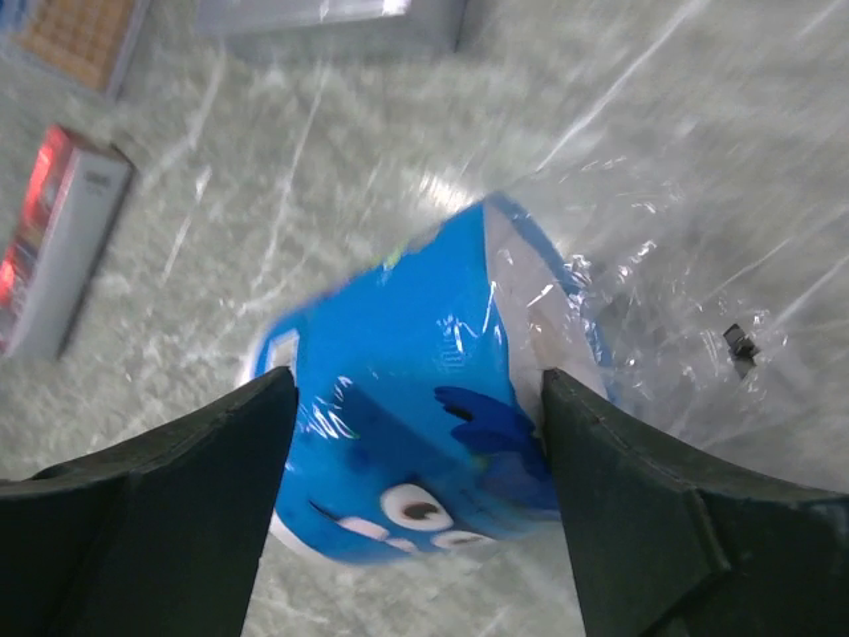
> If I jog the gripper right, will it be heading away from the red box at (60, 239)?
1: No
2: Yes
2: Yes
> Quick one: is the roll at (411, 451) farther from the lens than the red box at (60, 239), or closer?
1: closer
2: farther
1: closer
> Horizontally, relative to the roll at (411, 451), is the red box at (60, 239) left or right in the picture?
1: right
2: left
2: left
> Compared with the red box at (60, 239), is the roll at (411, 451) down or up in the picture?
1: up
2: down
2: down
